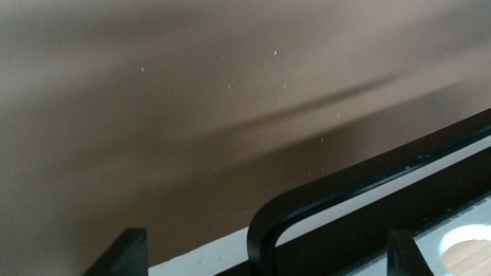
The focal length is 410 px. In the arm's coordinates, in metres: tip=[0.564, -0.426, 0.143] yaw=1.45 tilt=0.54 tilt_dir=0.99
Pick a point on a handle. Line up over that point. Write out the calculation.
Handle: at (397, 175)
Where the gripper would land: (265, 234)
Offset right in the image ≈ 0.068 m
Offset up in the image ≈ 0.007 m
Image right, in the arm's axes = (cos(yaw), sin(yaw)) = (cos(1.45), sin(1.45)) = (0.121, 0.993)
Image up, in the arm's axes = (-sin(yaw), cos(yaw)) = (-0.993, 0.121)
Move = offset right * image right + offset up * image up = 0.068 * (0.121, 0.993) + 0.007 * (-0.993, 0.121) = (0.001, 0.068) m
Target = tip + move = (0.564, -0.426) + (0.001, 0.068) = (0.565, -0.358) m
Length of the move = sqrt(0.001^2 + 0.068^2) = 0.068 m
Lined up before the move (within 0.02 m)? 0.068 >= 0.02, so no
